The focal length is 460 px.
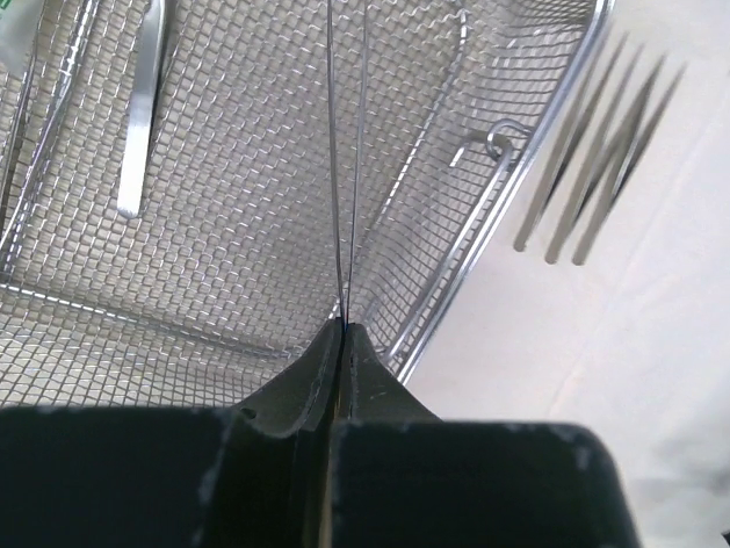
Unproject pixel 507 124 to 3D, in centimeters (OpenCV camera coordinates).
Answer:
(5.8, -6.1, 18.5)

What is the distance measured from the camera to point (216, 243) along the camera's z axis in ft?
0.734

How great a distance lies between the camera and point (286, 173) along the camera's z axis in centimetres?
22.2

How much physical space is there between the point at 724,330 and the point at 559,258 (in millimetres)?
207

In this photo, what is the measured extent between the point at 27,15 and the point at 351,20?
0.405 feet

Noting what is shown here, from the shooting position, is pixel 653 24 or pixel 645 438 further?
pixel 645 438

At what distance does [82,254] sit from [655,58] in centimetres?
32.4

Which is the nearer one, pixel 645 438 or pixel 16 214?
pixel 16 214

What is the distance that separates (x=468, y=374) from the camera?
1.012ft

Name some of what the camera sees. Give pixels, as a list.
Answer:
- wire-mesh tray (416,269)

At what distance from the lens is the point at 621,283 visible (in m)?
0.322

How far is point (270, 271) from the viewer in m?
0.238

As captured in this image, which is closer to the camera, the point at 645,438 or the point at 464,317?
the point at 464,317

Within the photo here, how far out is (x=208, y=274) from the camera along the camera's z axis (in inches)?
8.99

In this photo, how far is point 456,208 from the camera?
217mm

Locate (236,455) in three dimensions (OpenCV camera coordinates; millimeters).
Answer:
(-11, 15, 38)

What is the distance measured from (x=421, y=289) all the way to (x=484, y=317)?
0.105 metres

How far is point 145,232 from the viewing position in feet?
0.693
